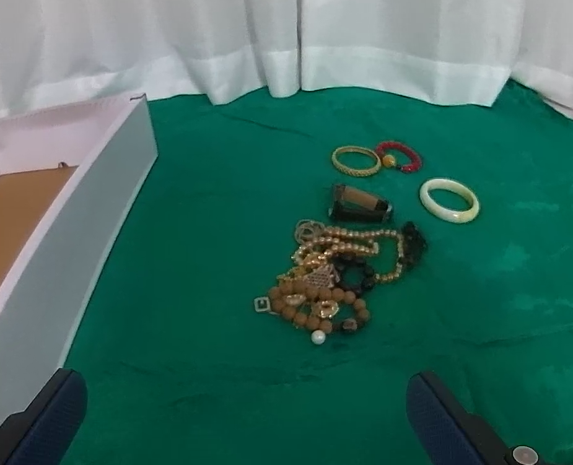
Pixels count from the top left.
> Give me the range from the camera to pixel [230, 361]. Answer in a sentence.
The depth of pixel [230, 361] is 287 millimeters.
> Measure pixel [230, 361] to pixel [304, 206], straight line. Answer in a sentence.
The distance of pixel [230, 361] from pixel [304, 206] is about 212 millimeters.
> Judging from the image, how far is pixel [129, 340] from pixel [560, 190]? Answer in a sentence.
Taking depth into account, pixel [129, 340] and pixel [560, 190] are 625 millimeters apart.
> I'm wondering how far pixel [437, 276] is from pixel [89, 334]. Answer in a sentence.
The distance separating pixel [89, 334] and pixel [437, 276] is roughly 335 millimeters.
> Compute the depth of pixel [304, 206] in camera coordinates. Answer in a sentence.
Pixel [304, 206] appears at a camera distance of 441 millimeters.
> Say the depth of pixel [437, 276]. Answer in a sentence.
The range from the camera to pixel [437, 276] is 358 millimeters.
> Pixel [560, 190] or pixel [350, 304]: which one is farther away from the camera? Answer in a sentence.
Of the two, pixel [560, 190] and pixel [350, 304], the farther is pixel [560, 190].
